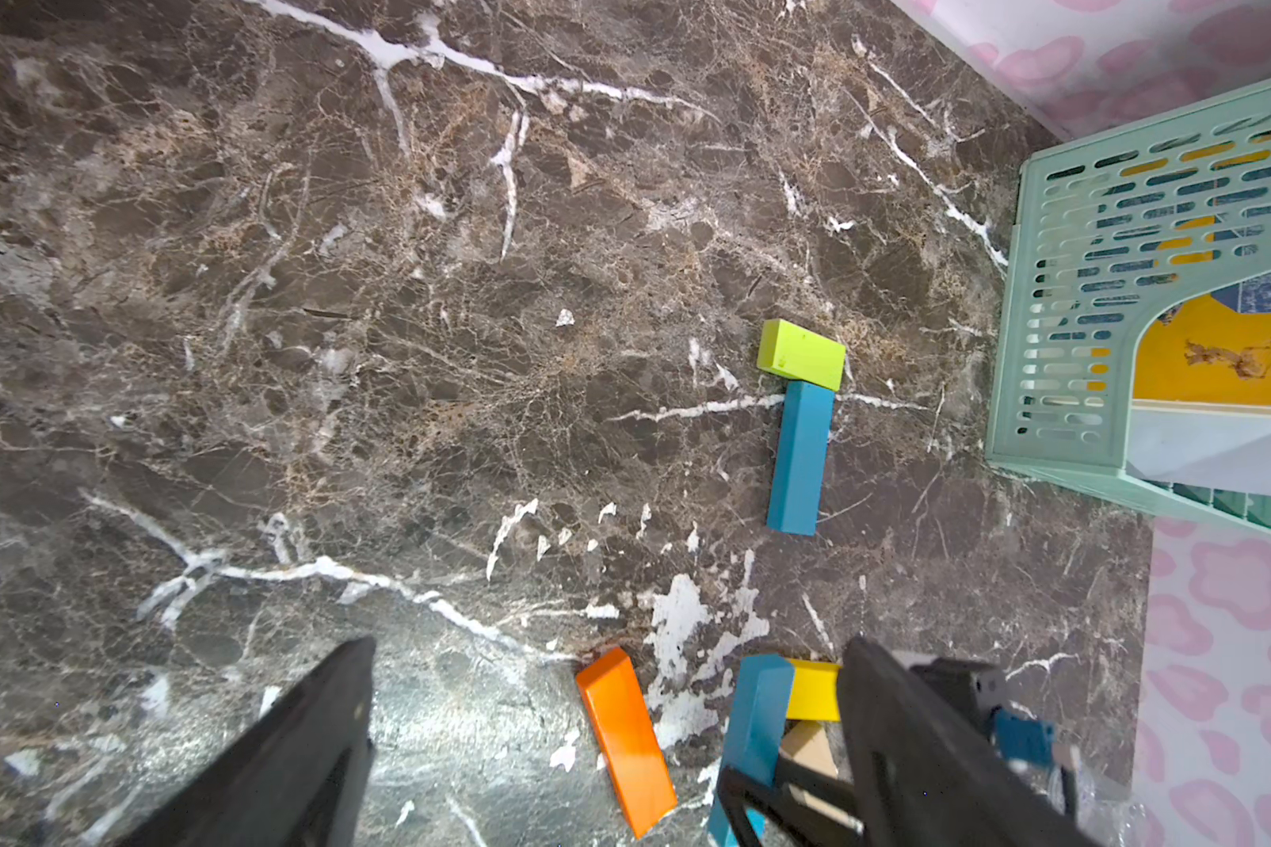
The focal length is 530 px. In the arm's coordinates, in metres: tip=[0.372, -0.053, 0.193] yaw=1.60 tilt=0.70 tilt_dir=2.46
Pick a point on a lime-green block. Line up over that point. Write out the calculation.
Lime-green block: pixel (801, 352)
Going straight down, the gripper lands at: (427, 501)
Gap right in the picture ≈ 0.223 m
Gap up in the picture ≈ 0.072 m
Picture right, in the arm's axes = (cos(yaw), sin(yaw)) = (cos(1.60), sin(1.60)) = (-0.029, 1.000)
Picture up, in the arm's axes = (-sin(yaw), cos(yaw)) = (-1.000, -0.029)
Move = gap right × picture right + gap up × picture up = 0.223 × (-0.029, 1.000) + 0.072 × (-1.000, -0.029) = (-0.078, 0.221) m
Target = tip + move = (0.372, -0.053) + (-0.078, 0.221) = (0.294, 0.168) m
Distance to move = √((-0.078)² + 0.221²) = 0.234 m
Lined up already (within 0.02 m)? 0.234 ≥ 0.02, so no
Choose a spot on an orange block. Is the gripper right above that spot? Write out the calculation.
Orange block: pixel (626, 736)
Going straight down, the gripper lands at: (427, 501)
Gap right in the picture ≈ 0.101 m
Gap up in the picture ≈ -0.125 m
Picture right, in the arm's axes = (cos(yaw), sin(yaw)) = (cos(1.60), sin(1.60)) = (-0.029, 1.000)
Picture up, in the arm's axes = (-sin(yaw), cos(yaw)) = (-1.000, -0.029)
Move = gap right × picture right + gap up × picture up = 0.101 × (-0.029, 1.000) + (-0.125) × (-1.000, -0.029) = (0.122, 0.105) m
Target = tip + move = (0.372, -0.053) + (0.122, 0.105) = (0.494, 0.052) m
Distance to move = √(0.122² + 0.105²) = 0.161 m
Lined up (within 0.02 m)? 0.161 ≥ 0.02, so no
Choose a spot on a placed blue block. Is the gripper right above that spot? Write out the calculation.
Placed blue block: pixel (801, 455)
Going straight down, the gripper lands at: (427, 501)
Gap right in the picture ≈ 0.223 m
Gap up in the picture ≈ 0.010 m
Picture right, in the arm's axes = (cos(yaw), sin(yaw)) = (cos(1.60), sin(1.60)) = (-0.029, 1.000)
Picture up, in the arm's axes = (-sin(yaw), cos(yaw)) = (-1.000, -0.029)
Move = gap right × picture right + gap up × picture up = 0.223 × (-0.029, 1.000) + 0.010 × (-1.000, -0.029) = (-0.016, 0.223) m
Target = tip + move = (0.372, -0.053) + (-0.016, 0.223) = (0.356, 0.170) m
Distance to move = √((-0.016)² + 0.223²) = 0.224 m
Lined up (within 0.02 m)? 0.224 ≥ 0.02, so no
